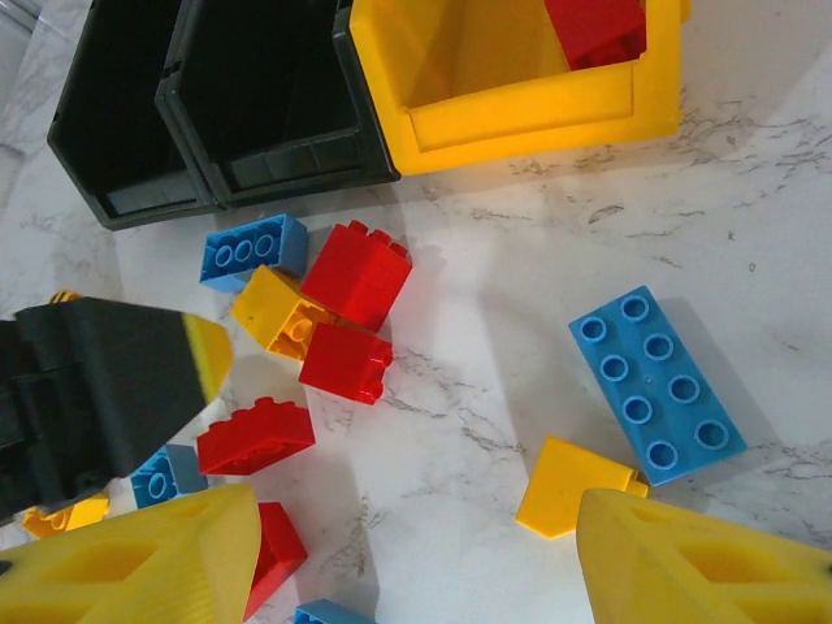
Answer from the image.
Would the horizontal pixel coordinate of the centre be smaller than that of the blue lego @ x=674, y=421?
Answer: Yes.
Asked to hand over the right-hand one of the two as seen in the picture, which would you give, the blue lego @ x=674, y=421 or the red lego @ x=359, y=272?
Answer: The blue lego.
